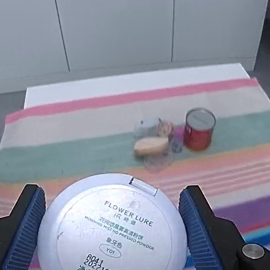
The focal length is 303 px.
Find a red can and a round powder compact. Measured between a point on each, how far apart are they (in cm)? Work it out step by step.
Red can: at (199, 129), depth ≈ 50.7 cm
Round powder compact: at (111, 244), depth ≈ 9.9 cm
Difference in the image plane ≈ 15.6 cm
Depth difference = 50.7 - 9.9 = 40.8 cm
Straight-line distance = √(difference in the image plane² + depth difference²) = √(15.6² + 40.8²) = 43.7 cm
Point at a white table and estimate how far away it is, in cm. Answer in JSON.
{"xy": [127, 77], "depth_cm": 71.6}
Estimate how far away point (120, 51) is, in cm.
130.8
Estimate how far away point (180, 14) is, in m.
1.183
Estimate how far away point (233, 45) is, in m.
1.302
